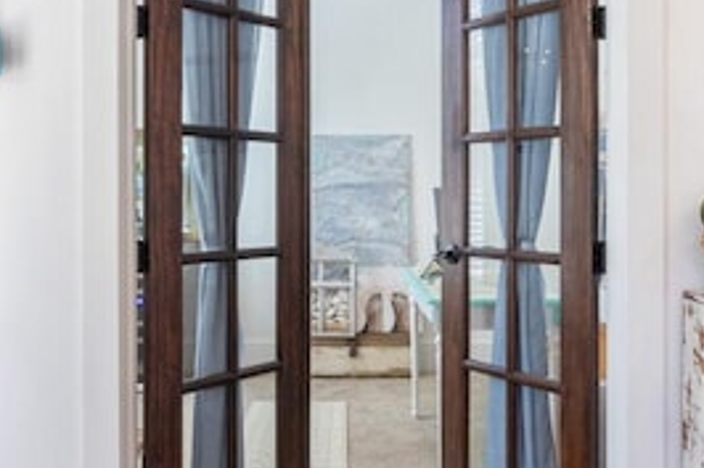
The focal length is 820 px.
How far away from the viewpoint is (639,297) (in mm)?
2027

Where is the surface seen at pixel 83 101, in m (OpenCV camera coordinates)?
(-0.67, -0.33, 2.02)

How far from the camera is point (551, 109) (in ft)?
7.51

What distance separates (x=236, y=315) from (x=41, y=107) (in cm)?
83

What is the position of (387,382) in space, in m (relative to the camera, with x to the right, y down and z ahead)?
(0.22, 0.89, 4.95)

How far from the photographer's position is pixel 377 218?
5.97 m

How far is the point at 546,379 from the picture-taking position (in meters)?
2.34

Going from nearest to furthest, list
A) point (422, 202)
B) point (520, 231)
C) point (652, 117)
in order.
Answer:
point (652, 117) < point (520, 231) < point (422, 202)

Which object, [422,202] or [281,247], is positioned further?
[422,202]

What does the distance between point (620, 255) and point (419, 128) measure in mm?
4049

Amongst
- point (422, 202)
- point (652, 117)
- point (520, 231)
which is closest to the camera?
point (652, 117)

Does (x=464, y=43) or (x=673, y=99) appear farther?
(x=464, y=43)

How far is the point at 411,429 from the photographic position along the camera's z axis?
397cm

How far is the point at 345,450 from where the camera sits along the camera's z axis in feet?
11.9

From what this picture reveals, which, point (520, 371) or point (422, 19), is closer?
point (520, 371)

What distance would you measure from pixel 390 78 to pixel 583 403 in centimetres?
417

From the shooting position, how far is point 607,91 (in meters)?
2.10

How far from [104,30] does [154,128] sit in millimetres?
284

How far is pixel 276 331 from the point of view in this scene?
2.57 meters

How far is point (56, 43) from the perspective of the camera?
6.63 ft

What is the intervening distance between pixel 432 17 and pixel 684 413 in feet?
14.8

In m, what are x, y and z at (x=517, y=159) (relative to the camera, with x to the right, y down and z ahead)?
(0.49, -0.22, 2.41)

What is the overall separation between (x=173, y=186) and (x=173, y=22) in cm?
44
